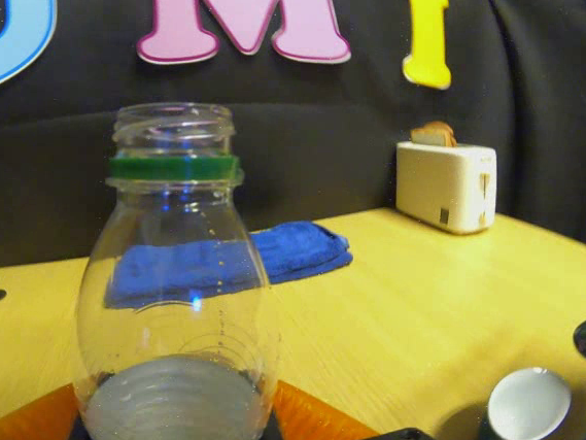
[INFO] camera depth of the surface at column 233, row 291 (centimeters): 8.0
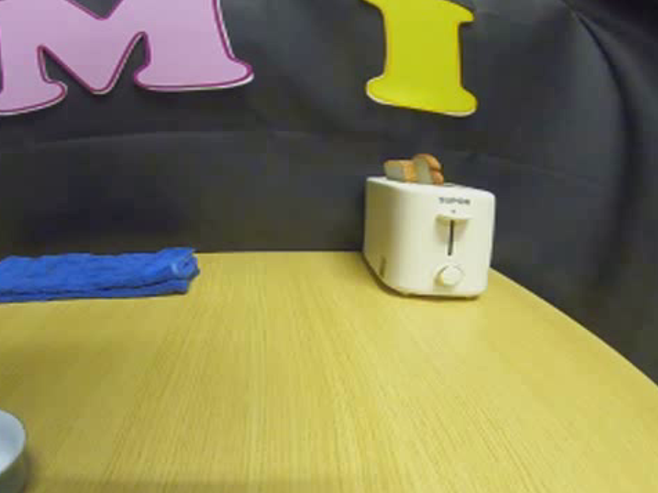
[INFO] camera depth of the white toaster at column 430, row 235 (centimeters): 51.0
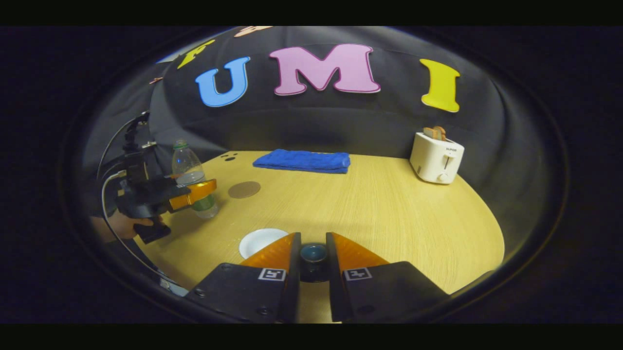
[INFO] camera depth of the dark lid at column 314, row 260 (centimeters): 10.5
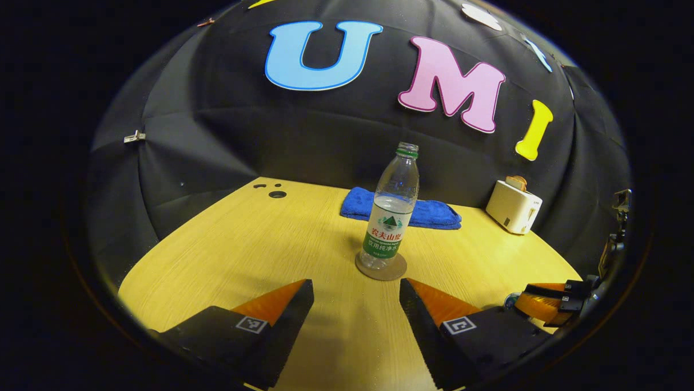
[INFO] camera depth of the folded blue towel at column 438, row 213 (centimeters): 50.2
